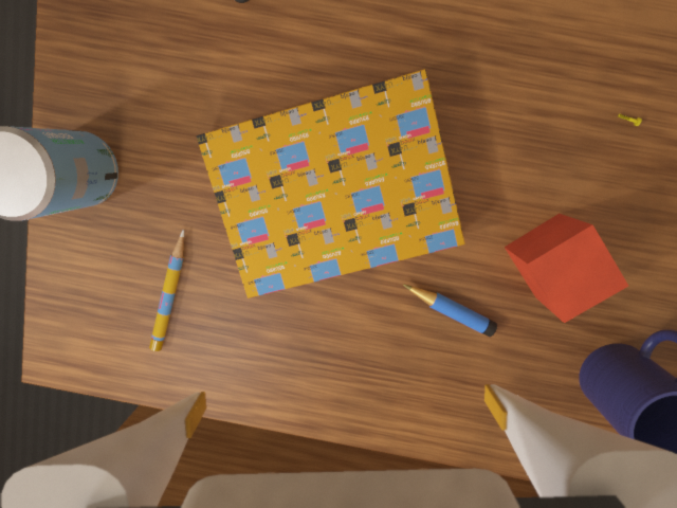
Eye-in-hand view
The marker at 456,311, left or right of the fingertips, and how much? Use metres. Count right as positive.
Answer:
0.113
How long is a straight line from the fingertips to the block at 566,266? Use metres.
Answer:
0.304
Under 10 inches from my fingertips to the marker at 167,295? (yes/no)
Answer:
no
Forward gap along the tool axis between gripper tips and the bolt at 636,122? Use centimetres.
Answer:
30.0
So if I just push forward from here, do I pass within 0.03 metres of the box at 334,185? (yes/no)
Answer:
no
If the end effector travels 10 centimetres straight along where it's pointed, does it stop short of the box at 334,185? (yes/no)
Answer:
yes
